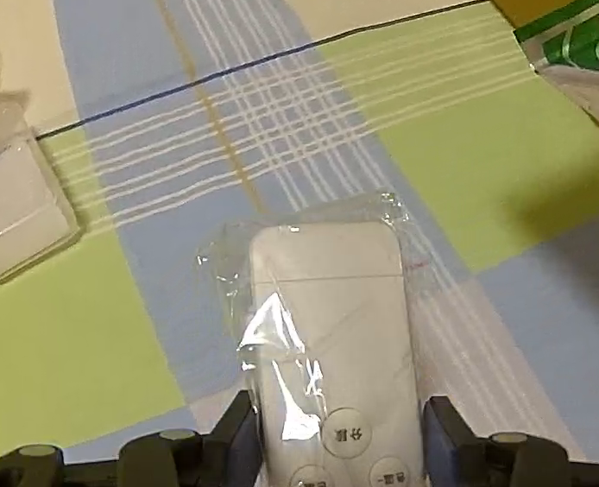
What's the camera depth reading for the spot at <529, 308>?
29.3 centimeters
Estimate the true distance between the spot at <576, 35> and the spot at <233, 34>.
23.2 centimeters
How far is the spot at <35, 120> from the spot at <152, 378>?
16.9 centimeters
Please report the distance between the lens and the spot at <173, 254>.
30.3 centimeters
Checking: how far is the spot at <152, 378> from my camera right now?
27.1 centimeters
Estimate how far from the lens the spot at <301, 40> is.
37.9 centimeters
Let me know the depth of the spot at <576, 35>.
19.7 centimeters
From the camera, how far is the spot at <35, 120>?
34.1 centimeters
